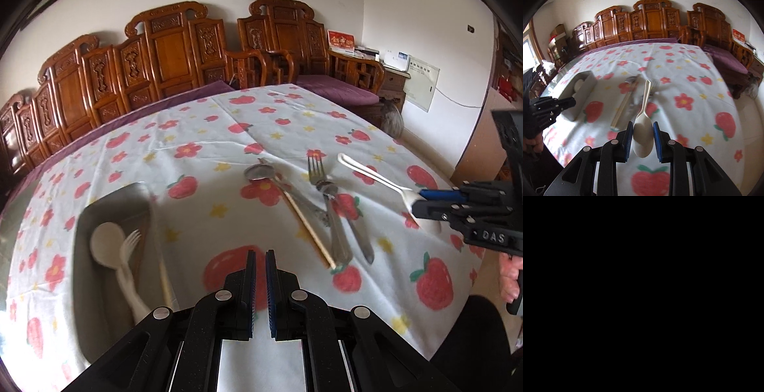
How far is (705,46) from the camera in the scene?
700 millimetres

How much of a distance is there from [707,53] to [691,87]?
59.5 cm

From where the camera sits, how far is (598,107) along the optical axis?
0.859ft

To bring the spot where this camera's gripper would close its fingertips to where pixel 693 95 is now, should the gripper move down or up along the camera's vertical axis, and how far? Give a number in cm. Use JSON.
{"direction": "up", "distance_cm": 5.6}

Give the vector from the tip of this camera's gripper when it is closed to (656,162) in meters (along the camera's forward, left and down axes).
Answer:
(0.022, -0.024, 0.081)

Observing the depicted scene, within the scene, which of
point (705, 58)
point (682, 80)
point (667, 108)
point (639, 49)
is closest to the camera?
point (667, 108)

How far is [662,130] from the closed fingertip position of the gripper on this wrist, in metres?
0.079

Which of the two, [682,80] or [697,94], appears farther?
[682,80]

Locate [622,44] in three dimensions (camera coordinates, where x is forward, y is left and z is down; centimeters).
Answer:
(105.0, 27.3, -76.9)

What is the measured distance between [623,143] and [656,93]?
0.662 feet

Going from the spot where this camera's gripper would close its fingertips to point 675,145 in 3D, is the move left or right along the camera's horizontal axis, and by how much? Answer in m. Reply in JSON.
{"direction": "right", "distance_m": 0.027}

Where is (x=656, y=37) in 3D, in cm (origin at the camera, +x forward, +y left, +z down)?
(102.3, -18.1, -85.9)

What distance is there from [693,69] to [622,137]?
361 mm

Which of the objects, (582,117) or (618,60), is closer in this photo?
(582,117)

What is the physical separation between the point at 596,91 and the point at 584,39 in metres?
1.731

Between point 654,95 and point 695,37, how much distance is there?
2.884ft

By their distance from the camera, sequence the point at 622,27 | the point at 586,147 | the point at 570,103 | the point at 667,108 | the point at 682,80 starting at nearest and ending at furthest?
the point at 586,147 < the point at 570,103 < the point at 667,108 < the point at 682,80 < the point at 622,27

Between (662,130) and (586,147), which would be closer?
(586,147)

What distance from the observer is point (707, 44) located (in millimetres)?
796

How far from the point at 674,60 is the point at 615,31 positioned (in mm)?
1253

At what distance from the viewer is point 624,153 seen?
6.8 cm

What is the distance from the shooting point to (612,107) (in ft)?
0.828

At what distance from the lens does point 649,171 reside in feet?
0.463

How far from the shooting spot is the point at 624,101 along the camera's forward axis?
0.847 feet

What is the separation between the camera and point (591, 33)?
112.1 cm

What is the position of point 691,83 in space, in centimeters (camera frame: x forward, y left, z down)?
(26.8, -15.6, -5.8)

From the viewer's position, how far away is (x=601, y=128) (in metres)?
0.214
